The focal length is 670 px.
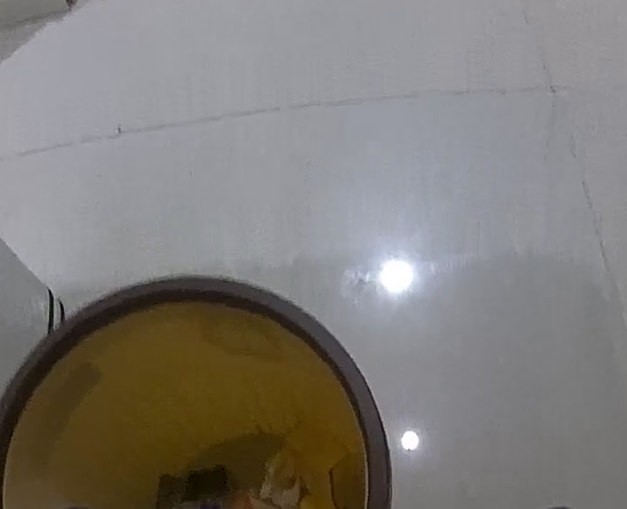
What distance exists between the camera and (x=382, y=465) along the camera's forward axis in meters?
0.340

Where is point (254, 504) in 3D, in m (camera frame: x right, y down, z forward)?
(-0.050, 0.207, 0.533)

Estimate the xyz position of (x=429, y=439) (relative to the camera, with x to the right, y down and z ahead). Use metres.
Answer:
(0.107, 0.170, 0.598)

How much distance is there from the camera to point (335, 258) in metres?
0.707

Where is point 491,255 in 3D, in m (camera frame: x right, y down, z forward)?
(0.185, -0.001, 0.687)

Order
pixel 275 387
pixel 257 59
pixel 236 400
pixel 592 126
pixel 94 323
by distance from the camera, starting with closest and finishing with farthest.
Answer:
pixel 94 323 < pixel 275 387 < pixel 236 400 < pixel 592 126 < pixel 257 59

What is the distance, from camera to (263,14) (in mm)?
922

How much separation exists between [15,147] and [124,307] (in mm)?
562

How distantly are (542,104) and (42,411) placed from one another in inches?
25.88

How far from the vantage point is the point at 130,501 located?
1.758ft

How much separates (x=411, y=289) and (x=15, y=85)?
2.202 feet

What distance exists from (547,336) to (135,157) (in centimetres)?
52.7

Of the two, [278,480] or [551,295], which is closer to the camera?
[278,480]

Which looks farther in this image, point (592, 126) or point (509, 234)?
point (592, 126)

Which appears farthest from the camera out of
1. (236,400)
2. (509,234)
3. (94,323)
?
(509,234)

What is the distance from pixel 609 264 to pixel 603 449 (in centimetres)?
20.1

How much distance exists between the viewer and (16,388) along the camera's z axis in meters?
0.388

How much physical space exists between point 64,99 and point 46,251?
25.4cm

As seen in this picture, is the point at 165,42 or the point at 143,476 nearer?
the point at 143,476

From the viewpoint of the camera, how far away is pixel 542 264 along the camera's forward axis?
675 mm

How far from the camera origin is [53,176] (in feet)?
2.694

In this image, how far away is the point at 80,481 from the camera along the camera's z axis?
45.9cm

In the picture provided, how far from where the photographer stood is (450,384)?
0.623 meters
